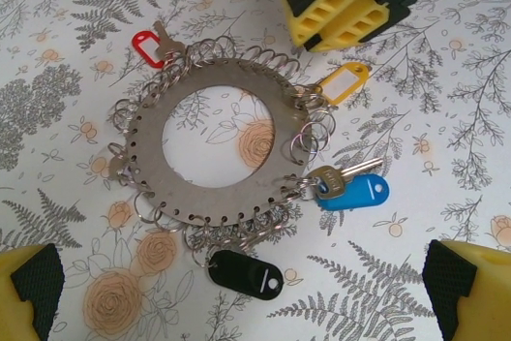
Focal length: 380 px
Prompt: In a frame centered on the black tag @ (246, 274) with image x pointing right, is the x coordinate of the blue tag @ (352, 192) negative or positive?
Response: Positive.

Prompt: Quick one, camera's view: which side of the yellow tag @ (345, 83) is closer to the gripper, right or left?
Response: Left.

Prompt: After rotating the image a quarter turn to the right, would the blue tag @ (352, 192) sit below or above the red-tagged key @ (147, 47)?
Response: Below.

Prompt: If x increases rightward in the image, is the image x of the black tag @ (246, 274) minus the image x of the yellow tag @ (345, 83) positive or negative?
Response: Negative.

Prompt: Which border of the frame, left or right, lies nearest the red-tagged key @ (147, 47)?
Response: Left.

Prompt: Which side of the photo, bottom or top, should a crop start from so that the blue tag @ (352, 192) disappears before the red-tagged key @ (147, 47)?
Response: Bottom.

